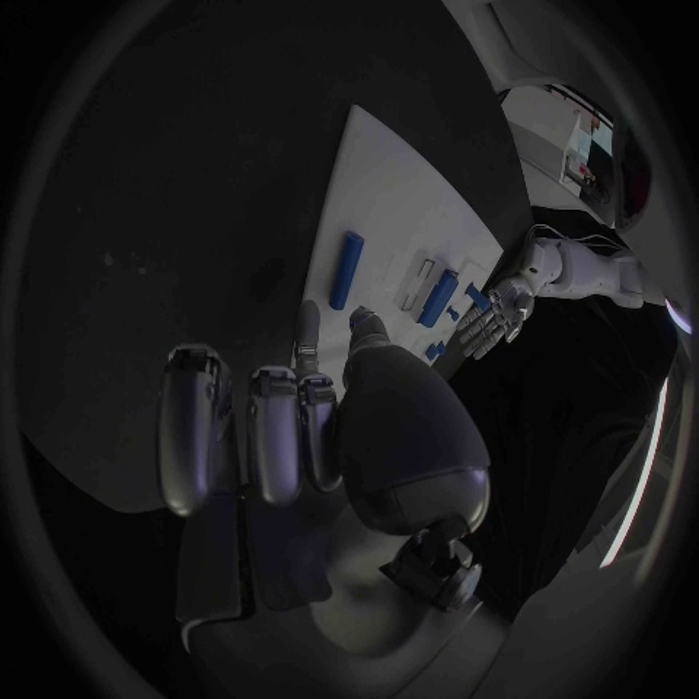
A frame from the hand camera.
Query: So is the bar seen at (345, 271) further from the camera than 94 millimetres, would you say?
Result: Yes
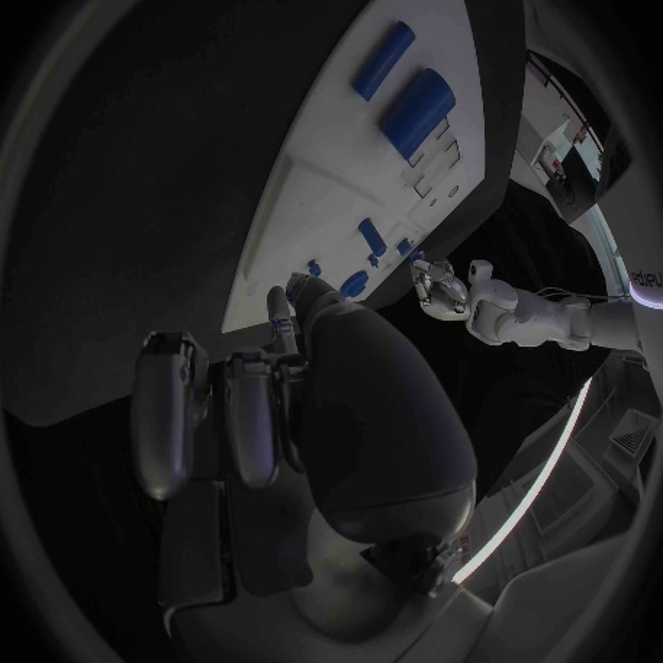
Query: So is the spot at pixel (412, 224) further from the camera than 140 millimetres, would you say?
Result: Yes
